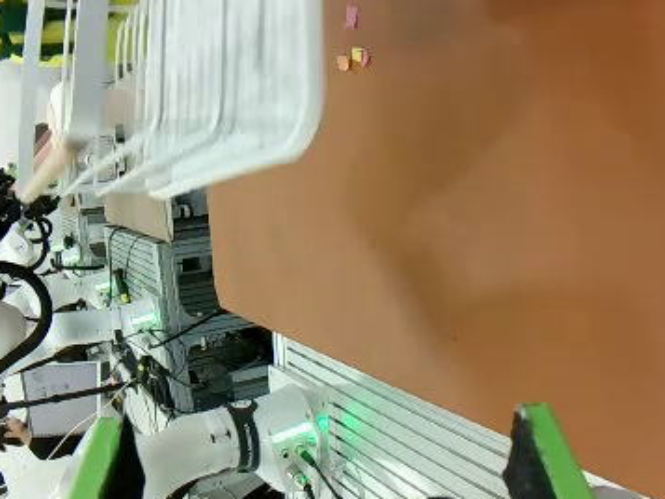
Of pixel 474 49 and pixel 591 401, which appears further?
pixel 474 49

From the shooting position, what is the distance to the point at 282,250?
3.333ft

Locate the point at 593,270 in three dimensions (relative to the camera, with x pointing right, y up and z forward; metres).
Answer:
(0.207, -0.016, 0.510)

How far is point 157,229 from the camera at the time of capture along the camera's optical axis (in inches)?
84.04

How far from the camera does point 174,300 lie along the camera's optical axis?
212.7 cm

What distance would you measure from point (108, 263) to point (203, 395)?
816 mm

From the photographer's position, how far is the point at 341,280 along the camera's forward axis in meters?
0.866

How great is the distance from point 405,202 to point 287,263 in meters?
0.322

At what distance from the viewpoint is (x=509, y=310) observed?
601mm

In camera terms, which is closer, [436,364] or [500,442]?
[436,364]

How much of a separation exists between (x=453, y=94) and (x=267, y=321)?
0.581 m

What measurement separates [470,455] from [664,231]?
0.473 meters

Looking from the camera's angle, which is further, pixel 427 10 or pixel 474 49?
pixel 427 10

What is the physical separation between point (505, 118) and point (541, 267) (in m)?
0.134

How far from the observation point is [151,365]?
7.483 ft

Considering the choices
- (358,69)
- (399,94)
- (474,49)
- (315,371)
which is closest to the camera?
(474,49)

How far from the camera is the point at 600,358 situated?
1.676ft

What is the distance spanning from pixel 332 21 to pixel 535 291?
0.442 m

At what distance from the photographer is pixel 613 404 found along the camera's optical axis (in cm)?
50.3

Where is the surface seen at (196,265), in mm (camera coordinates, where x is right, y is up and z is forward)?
(-467, -53, 2288)

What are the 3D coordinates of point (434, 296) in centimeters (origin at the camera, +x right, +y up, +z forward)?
(10.7, -5.0, 70.1)

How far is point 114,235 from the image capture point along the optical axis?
8.911 ft

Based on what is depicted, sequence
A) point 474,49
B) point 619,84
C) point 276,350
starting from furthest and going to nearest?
point 276,350, point 474,49, point 619,84
